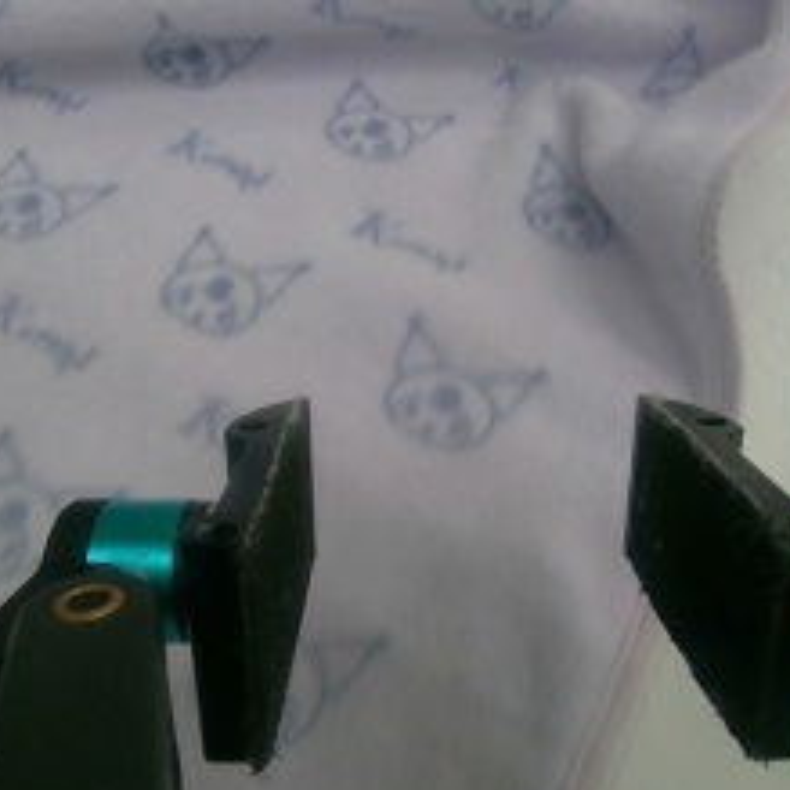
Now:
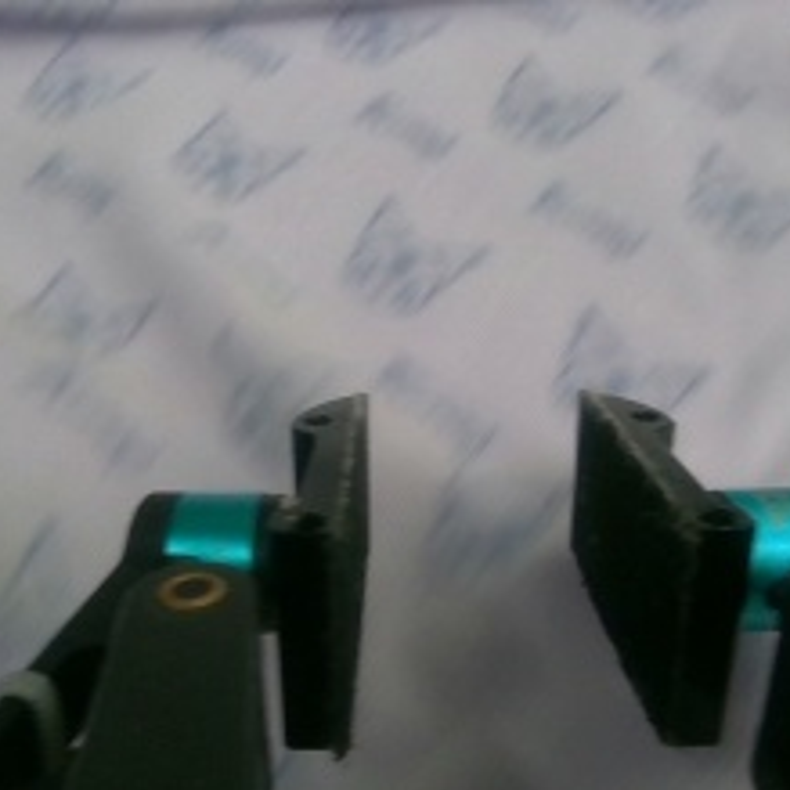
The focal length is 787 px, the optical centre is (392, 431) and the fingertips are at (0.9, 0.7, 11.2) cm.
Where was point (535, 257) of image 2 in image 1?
[360, 276]
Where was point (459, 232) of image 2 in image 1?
[280, 255]
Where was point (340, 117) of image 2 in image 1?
[153, 149]
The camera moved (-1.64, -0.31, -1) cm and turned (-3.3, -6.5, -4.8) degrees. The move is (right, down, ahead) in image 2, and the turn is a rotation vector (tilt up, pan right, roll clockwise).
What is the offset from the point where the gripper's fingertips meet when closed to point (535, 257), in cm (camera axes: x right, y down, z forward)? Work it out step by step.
Match in image 1: (360, 276)
Lens distortion: small
Corrected for the turn = (360, 276) rotated by (3.3, 6.5, 4.8) degrees = (465, 229)
Parallax in x = 465 - 535 = -70 px
Pixels from centre = 465 - 392 = 73 px
Depth = (focal length * move right - pixels from centre * move ahead) / parallax = (787 * (-1.64) - 73 * (-1)) / (-70) = (-1290.68 - (-73)) / (-70) = -1217.68 / (-70) = 17.4 cm
Right of the camera = (x - centre x) * depth / focal length = (535 - 392) * 17.4 / 787 = 3.2 cm
Down from the camera = (y - centre y) * depth / focal length = (257 - 431) * 17.4 / 787 = -3.8 cm
Offset = (right, down, depth) - fingertips = (3.2, -3.8, 17.4) - (0.9, 0.7, 11.2) = (2.3, -4.5, 6.2) cm
Would the fingertips close on that exact spot? no
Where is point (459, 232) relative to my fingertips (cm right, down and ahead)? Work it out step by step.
Match in image 1: (280, 255)
Lens distortion: small
Corrected for the turn = (280, 255) rotated by (3.3, 6.5, 4.8) degrees = (386, 203)
Parallax in x = 386 - 459 = -73 px
Pixels from centre = 386 - 392 = -6 px
Depth = (focal length * move right - pixels from centre * move ahead) / parallax = (787 * (-1.64) - (-6) * (-1)) / (-73) = (-1290.68 - 6) / (-73) = -1296.68 / (-73) = 17.8 cm
Right of the camera = (x - centre x) * depth / focal length = (459 - 392) * 17.8 / 787 = 1.5 cm
Down from the camera = (y - centre y) * depth / focal length = (232 - 431) * 17.8 / 787 = -4.5 cm
Offset = (right, down, depth) - fingertips = (1.5, -4.5, 17.8) - (0.9, 0.7, 11.2) = (0.6, -5.2, 6.6) cm
Would the fingertips close on that exact spot? no
